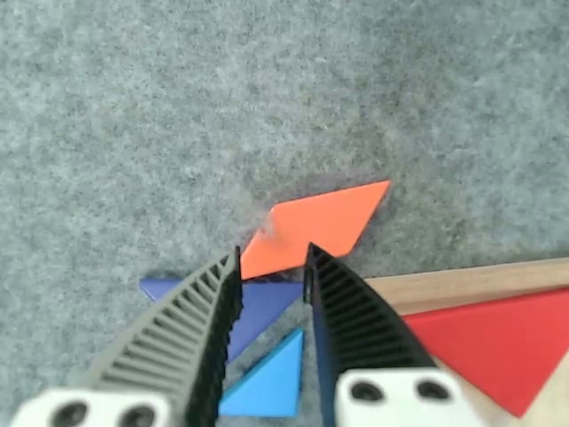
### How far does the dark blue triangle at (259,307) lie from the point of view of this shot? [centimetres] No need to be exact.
15 cm.

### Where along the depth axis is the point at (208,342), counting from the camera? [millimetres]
89 mm.

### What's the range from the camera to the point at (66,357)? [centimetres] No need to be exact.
16 cm.

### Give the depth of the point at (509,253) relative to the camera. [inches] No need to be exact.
7 in.

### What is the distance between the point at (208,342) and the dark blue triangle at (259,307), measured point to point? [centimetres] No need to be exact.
7 cm.

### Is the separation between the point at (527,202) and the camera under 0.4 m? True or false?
True.

